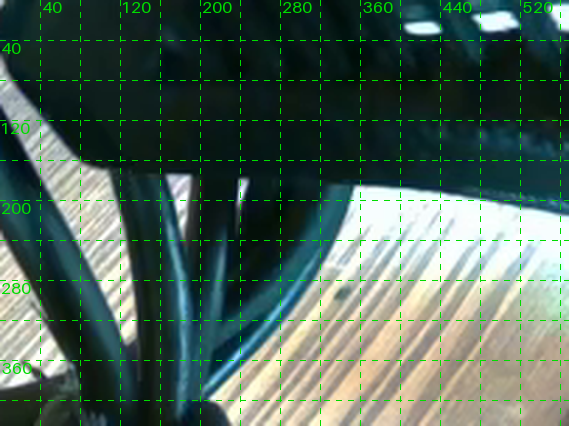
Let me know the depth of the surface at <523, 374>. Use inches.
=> 14.9 inches
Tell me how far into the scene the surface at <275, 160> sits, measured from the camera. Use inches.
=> 3.0 inches
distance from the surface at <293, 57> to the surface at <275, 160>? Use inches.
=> 0.4 inches
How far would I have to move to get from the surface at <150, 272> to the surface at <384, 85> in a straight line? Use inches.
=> 1.2 inches
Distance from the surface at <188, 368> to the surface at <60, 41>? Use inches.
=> 1.4 inches
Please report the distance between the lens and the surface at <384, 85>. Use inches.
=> 2.8 inches
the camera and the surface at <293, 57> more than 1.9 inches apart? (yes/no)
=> yes
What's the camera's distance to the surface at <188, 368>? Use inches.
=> 3.6 inches
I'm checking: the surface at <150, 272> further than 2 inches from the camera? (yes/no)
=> yes
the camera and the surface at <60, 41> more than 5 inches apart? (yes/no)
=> no
